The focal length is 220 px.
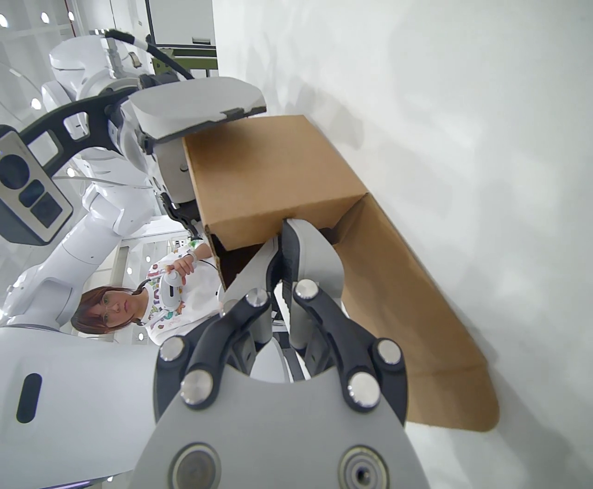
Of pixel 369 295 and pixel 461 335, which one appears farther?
pixel 369 295

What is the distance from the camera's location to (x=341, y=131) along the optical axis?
0.386 feet

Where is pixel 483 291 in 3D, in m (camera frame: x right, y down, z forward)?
(0.060, 0.018, 0.063)

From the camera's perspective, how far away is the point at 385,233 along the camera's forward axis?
0.10 meters

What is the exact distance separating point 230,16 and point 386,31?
1.125 ft

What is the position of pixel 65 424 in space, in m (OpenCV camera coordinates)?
(-0.332, 0.284, 0.281)

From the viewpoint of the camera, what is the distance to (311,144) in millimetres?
133

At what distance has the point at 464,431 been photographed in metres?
0.07

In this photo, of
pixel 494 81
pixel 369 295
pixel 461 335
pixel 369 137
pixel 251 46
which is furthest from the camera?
pixel 251 46

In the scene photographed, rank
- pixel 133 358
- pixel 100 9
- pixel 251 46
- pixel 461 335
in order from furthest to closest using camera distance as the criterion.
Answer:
pixel 100 9 → pixel 133 358 → pixel 251 46 → pixel 461 335

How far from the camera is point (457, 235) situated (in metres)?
0.07

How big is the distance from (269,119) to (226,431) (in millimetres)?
158

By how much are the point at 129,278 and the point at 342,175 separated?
593.4cm

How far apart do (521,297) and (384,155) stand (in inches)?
2.66

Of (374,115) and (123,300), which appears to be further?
(123,300)

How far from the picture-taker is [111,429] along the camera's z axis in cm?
31.5

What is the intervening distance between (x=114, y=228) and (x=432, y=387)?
21.83 inches

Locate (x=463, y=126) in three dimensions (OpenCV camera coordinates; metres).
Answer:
(0.051, -0.031, 0.060)

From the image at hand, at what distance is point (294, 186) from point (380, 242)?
0.05 m

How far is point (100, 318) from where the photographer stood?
78.1cm

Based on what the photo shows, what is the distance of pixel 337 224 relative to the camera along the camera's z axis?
0.14 m

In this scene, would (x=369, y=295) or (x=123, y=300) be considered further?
(x=123, y=300)

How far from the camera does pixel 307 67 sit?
136 mm
